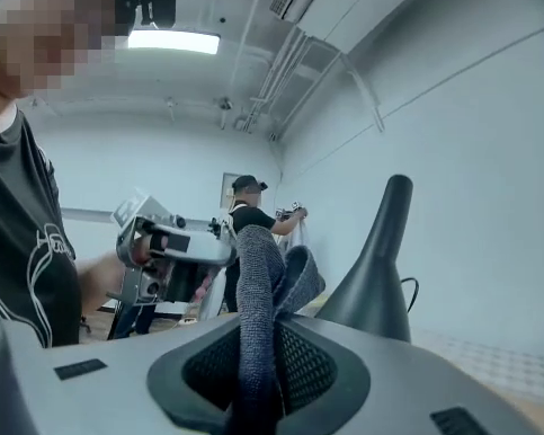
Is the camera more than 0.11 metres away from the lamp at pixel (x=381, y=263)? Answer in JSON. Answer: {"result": true}
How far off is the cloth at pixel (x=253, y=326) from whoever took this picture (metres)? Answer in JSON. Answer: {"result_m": 0.07}
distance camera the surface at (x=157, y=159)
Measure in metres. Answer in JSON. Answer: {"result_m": 2.14}
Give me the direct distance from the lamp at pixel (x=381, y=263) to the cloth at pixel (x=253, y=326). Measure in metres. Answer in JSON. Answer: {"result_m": 0.17}
